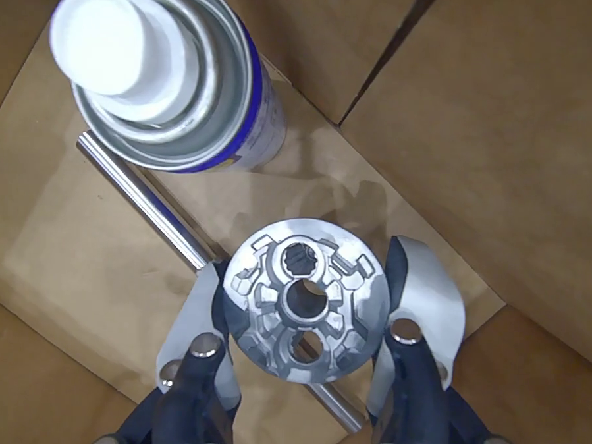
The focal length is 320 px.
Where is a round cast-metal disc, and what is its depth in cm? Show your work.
Position in the image: (357, 301)
Opposite edges: (278, 377), (333, 224)
Apparent span = sqrt((333 - 278)^2 + (377 - 224)^2) = 163 px
Actual span ≈ 5.4 cm
Depth = focal length * actual span / apparent span = 320 * 5.4 / 163 = 10.6 cm
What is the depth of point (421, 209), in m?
0.17
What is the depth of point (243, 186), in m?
0.17
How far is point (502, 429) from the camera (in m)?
0.14
